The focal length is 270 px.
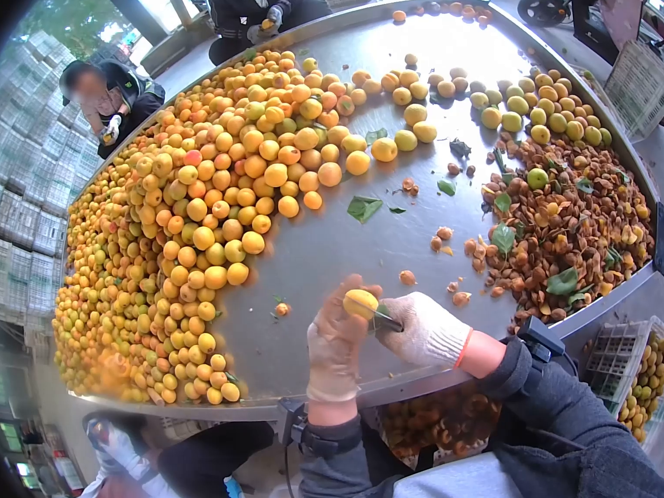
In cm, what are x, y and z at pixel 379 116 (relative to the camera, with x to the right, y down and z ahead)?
(9.9, -29.3, 53.1)

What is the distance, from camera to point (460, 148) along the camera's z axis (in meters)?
0.45

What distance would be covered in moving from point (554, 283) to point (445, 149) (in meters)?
0.32

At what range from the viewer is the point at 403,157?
48.5 cm

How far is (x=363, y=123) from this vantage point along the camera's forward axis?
534 mm

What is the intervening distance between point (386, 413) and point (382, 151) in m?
0.62

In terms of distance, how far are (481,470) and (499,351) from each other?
0.16 metres

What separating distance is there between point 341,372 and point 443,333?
11.6 centimetres

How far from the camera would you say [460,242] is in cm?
40.8

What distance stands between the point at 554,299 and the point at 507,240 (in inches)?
5.08

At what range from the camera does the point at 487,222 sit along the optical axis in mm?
404

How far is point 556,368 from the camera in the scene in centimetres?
22.1

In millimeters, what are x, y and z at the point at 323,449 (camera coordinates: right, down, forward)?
(-16, 242, 259)

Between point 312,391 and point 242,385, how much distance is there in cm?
26.8

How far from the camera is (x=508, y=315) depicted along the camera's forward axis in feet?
1.16

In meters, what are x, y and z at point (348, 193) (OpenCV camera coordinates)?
(0.031, -0.104, 0.498)

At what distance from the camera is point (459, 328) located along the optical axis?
265 millimetres

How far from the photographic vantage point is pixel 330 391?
0.27 meters
